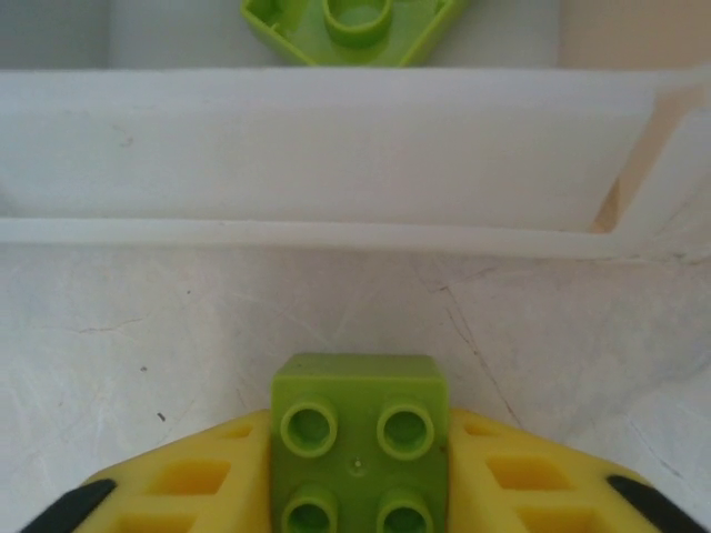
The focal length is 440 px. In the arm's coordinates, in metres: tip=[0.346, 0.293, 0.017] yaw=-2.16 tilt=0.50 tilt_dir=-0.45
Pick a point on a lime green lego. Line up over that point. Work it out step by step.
Lime green lego: at (358, 440)
Spot straight below the gripper: (357, 432)
Gap right in the picture ≈ 0.002 m
Gap up in the picture ≈ 0.004 m
Picture right, in the arm's axes = (cos(yaw), sin(yaw)) = (cos(-2.16), sin(-2.16)) = (-0.556, -0.831)
Picture up, in the arm's axes = (-sin(yaw), cos(yaw)) = (0.831, -0.556)
Move = gap right * picture right + gap up * picture up = 0.002 * (-0.556, -0.831) + 0.004 * (0.831, -0.556) = (0.002, -0.004) m
Target = tip + move = (0.346, 0.293) + (0.002, -0.004) = (0.348, 0.289) m
Distance to move = sqrt(0.002^2 + (-0.004)^2) = 0.004 m
Lined up already (within 0.02 m)? 0.004 < 0.02, so yes
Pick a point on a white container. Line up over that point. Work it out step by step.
White container: at (333, 144)
Spot straight below the gripper: (357, 432)
Gap right in the picture ≈ 0.000 m
Gap up in the picture ≈ 0.050 m
Picture right, in the arm's axes = (cos(yaw), sin(yaw)) = (cos(-2.16), sin(-2.16)) = (-0.556, -0.831)
Picture up, in the arm's axes = (-sin(yaw), cos(yaw)) = (0.831, -0.556)
Move = gap right * picture right + gap up * picture up = 0.000 * (-0.556, -0.831) + 0.050 * (0.831, -0.556) = (0.042, -0.028) m
Target = tip + move = (0.346, 0.293) + (0.042, -0.028) = (0.388, 0.265) m
Distance to move = sqrt(0.042^2 + (-0.028)^2) = 0.050 m
Lined up already (within 0.02 m)? 0.050 >= 0.02, so no
